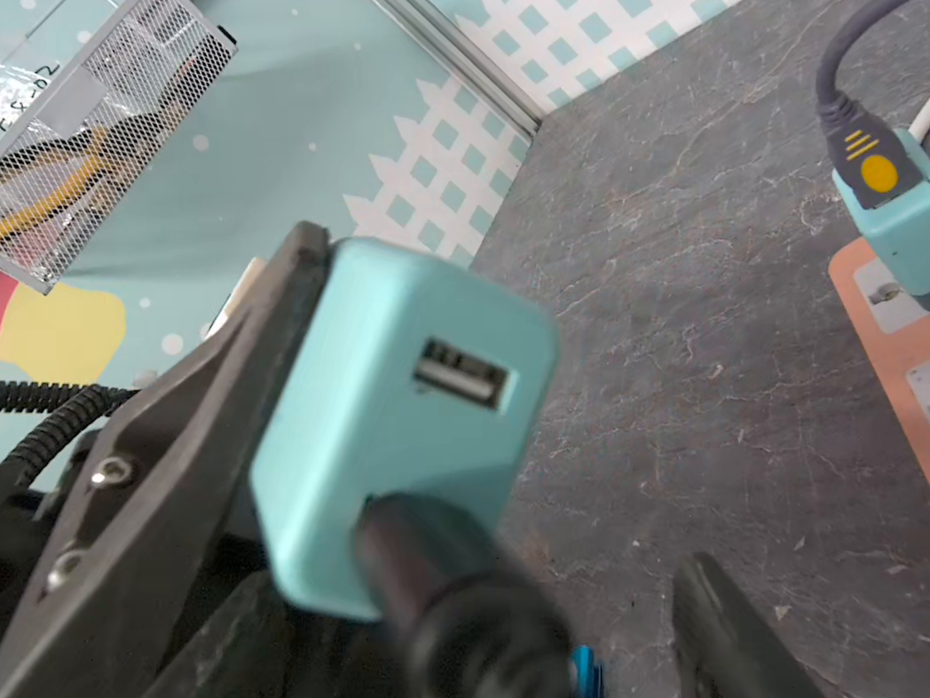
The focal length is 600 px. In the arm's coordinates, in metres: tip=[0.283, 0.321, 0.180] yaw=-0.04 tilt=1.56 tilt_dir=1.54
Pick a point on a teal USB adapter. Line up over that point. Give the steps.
Teal USB adapter: pixel (396, 408)
Going straight down, the gripper lands at: (472, 618)
Offset right in the picture ≈ 0.030 m (measured parallel to the ground, though from here the point appears left of the landing spot)
Offset up in the picture ≈ -0.009 m (measured parallel to the ground, though from here the point appears above the landing spot)
Picture right, in the arm's axes = (cos(yaw), sin(yaw)) = (cos(-0.04), sin(-0.04)) = (0.999, -0.040)
Picture up, in the arm's axes = (-sin(yaw), cos(yaw)) = (0.040, 0.999)
Move = offset right × picture right + offset up × picture up = 0.030 × (0.999, -0.040) + (-0.009) × (0.040, 0.999) = (0.030, -0.010) m
Goal = tip + move = (0.283, 0.321) + (0.030, -0.010) = (0.313, 0.311) m
Distance to move = √(0.030² + (-0.010)²) = 0.032 m
Lined up before the move (within 0.02 m)? 0.032 ≥ 0.02, so no
